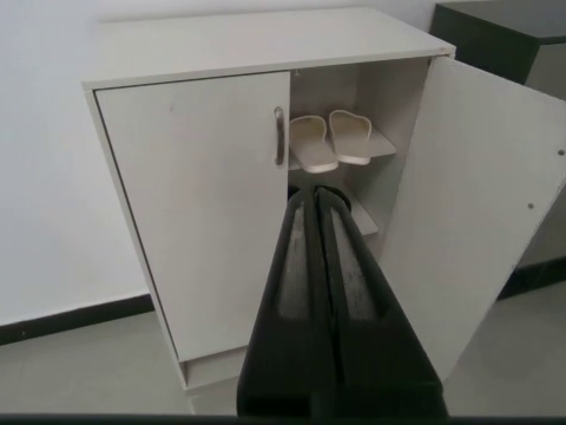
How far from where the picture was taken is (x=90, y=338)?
3.086ft

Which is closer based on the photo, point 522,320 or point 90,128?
point 90,128

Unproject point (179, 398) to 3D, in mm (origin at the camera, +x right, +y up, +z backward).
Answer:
(-229, -412, -846)

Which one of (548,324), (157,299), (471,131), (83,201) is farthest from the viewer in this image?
(548,324)

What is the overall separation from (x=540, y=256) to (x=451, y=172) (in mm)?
628

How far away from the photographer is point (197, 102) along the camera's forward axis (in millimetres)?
452

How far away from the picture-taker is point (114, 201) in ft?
2.57

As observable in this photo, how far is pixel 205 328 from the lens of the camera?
2.369ft

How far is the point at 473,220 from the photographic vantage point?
570 mm

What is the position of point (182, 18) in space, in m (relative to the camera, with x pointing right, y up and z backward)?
(-0.161, 0.309, -0.617)

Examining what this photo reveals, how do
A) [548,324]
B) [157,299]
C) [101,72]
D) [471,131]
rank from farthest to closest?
1. [548,324]
2. [157,299]
3. [471,131]
4. [101,72]

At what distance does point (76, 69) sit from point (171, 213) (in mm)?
307

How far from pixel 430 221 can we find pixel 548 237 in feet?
1.71

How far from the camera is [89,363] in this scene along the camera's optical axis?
0.90 m

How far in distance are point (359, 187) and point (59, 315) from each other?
2.530 feet

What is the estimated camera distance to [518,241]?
0.51m

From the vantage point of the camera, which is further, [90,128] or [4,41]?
[90,128]

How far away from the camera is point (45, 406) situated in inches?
32.11

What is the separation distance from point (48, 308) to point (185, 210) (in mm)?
601

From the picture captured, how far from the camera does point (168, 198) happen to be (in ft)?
1.69

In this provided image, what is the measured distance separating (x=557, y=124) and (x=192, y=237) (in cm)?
48.6

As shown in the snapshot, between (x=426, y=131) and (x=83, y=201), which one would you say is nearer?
(x=426, y=131)

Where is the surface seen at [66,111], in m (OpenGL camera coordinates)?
(-0.370, 0.172, -0.659)
